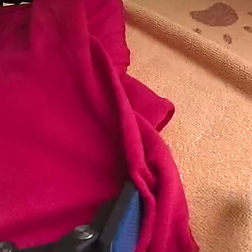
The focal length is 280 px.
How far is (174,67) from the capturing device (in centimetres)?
18.6

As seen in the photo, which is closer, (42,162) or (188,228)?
(188,228)

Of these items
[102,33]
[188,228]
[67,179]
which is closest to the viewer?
[188,228]

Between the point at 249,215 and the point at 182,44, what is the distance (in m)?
0.127

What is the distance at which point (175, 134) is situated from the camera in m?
0.153

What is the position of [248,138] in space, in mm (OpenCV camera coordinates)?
(67, 7, 144)

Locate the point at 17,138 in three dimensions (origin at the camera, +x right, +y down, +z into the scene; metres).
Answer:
(-0.063, 0.008, 0.153)

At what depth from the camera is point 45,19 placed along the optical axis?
0.201 m

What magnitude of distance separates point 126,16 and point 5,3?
0.131 m

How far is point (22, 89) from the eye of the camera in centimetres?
16.7

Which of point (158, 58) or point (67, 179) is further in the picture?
point (158, 58)

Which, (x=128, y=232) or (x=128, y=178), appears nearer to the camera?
(x=128, y=232)

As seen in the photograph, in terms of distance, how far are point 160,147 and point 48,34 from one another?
0.121 meters

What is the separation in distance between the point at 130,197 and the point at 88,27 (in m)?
0.128

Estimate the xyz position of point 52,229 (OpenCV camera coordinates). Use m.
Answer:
(-0.038, 0.049, 0.129)

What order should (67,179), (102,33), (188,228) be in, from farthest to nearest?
(102,33)
(67,179)
(188,228)

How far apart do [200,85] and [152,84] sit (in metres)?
0.031

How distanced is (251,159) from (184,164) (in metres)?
0.036

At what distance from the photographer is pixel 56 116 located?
15.5cm

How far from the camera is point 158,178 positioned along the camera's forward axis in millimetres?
122

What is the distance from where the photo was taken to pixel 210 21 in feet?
0.702

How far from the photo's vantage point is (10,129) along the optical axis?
156mm

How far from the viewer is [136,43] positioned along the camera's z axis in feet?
0.680
